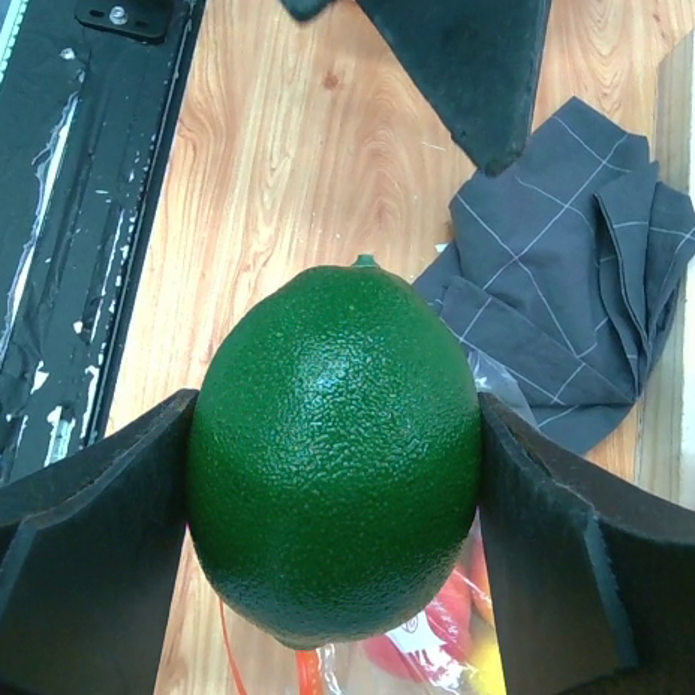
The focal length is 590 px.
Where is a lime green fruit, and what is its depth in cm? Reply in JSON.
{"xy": [334, 456], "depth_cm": 10.6}
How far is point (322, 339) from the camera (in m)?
0.12
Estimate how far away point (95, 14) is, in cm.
46.4
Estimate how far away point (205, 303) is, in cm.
42.8
